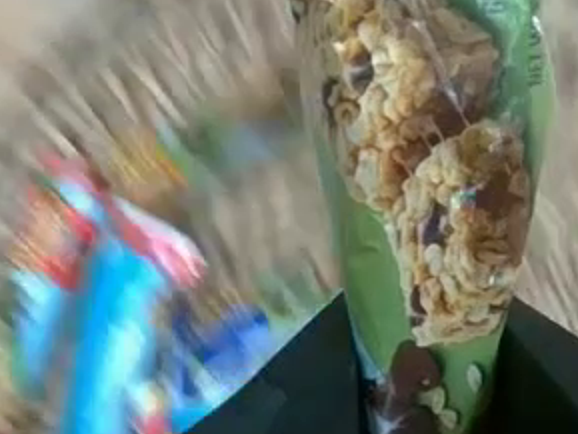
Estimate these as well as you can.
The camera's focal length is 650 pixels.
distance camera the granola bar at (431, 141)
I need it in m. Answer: 0.070 meters.
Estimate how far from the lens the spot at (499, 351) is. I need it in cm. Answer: 8.3 centimeters.
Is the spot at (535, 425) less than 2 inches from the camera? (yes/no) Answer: No.
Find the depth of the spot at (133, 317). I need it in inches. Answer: 11.2 inches.
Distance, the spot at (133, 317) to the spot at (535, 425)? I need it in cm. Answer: 23.2 centimeters.
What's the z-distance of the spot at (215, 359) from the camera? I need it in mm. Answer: 270 millimeters.
